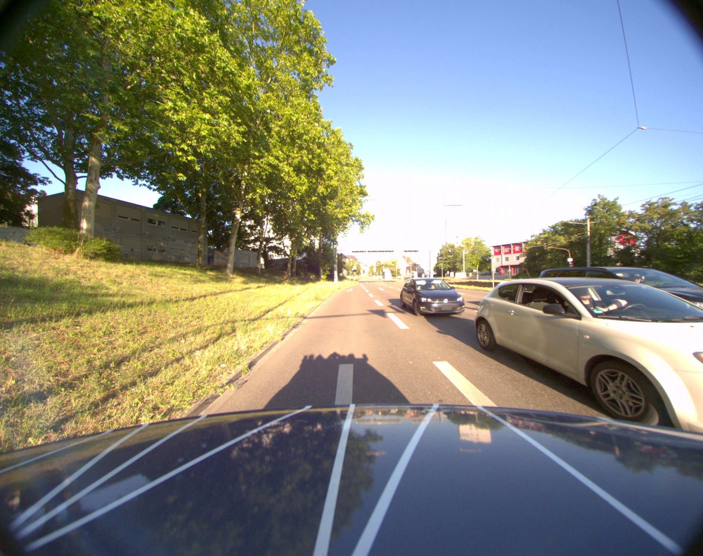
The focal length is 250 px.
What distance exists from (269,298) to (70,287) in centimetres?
840

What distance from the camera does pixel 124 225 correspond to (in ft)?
77.4

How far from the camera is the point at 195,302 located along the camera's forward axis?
32.5 feet

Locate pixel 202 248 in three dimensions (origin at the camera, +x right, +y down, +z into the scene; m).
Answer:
(-16.21, -3.46, 26.67)

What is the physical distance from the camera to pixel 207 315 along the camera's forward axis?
850 cm

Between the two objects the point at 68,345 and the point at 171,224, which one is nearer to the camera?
the point at 68,345

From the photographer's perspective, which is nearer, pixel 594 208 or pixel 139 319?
pixel 139 319

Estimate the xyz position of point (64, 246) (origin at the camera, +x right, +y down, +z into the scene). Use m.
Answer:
(-11.56, -1.38, 9.88)

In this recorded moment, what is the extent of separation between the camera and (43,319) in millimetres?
5198

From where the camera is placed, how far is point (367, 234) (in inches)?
1577

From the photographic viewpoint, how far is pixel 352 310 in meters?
12.4

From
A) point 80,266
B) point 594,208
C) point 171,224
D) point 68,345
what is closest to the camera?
point 68,345

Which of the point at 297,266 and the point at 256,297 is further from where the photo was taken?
the point at 297,266

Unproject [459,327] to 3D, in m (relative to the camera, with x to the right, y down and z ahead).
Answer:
(3.35, 1.48, 7.77)

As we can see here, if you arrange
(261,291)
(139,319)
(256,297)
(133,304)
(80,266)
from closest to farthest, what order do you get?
(139,319)
(133,304)
(80,266)
(256,297)
(261,291)

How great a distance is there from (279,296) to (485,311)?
13.6m

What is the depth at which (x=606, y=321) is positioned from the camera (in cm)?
372

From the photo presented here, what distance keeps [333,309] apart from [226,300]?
520cm

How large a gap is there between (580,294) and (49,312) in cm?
1019

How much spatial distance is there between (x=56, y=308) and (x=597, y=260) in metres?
63.9

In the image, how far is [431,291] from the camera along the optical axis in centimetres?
1080

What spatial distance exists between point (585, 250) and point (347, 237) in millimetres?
48403

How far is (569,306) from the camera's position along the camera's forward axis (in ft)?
10.5
